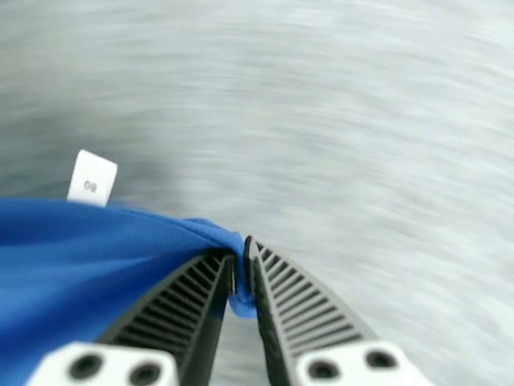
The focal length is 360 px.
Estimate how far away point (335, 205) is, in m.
0.16
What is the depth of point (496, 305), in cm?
17.4
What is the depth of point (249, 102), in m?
0.15
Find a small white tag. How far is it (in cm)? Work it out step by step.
Pixel: (91, 178)
Endpoints: (72, 174), (113, 183)
Size in the image = sqrt((113 - 72)**2 + (183 - 174)**2) = 42 px
Real size ~ 1.6 cm
Depth = focal length * real size / size in the image = 360 * 1.6 / 42 = 13.7 cm
